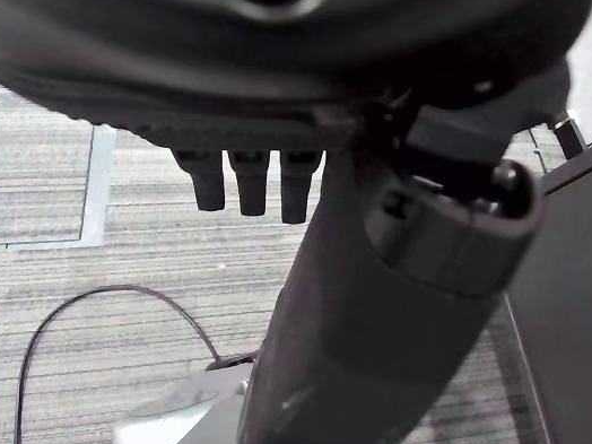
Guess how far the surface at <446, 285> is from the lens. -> 6.5cm
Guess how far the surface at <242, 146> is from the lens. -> 7.3cm
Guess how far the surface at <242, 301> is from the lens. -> 61.1cm
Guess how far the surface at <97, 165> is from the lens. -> 65.4cm
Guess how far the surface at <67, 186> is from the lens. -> 63.0cm
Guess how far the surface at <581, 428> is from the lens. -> 29.9cm
